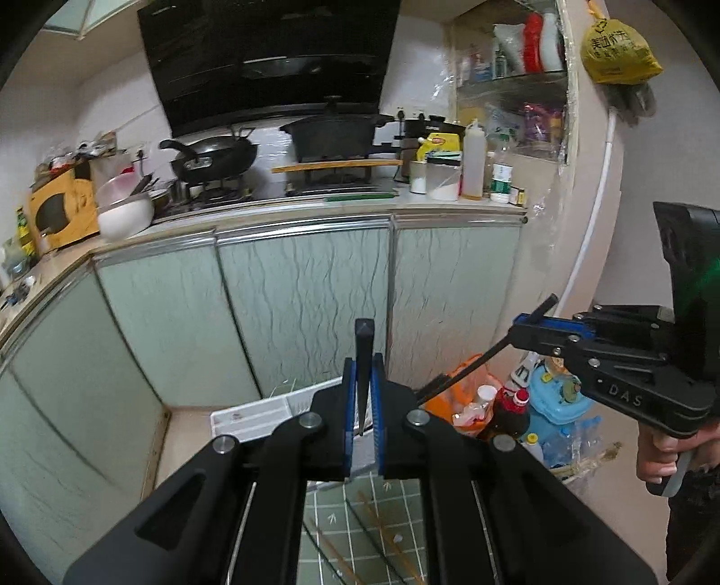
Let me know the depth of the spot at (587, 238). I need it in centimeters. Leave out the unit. 58.6
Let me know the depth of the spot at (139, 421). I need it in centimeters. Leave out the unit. 68.4
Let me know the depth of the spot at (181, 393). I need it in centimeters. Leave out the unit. 85.1
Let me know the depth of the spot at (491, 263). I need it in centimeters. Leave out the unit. 79.2
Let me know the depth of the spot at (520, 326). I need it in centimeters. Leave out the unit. 16.1
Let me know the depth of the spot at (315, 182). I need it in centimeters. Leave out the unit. 88.6
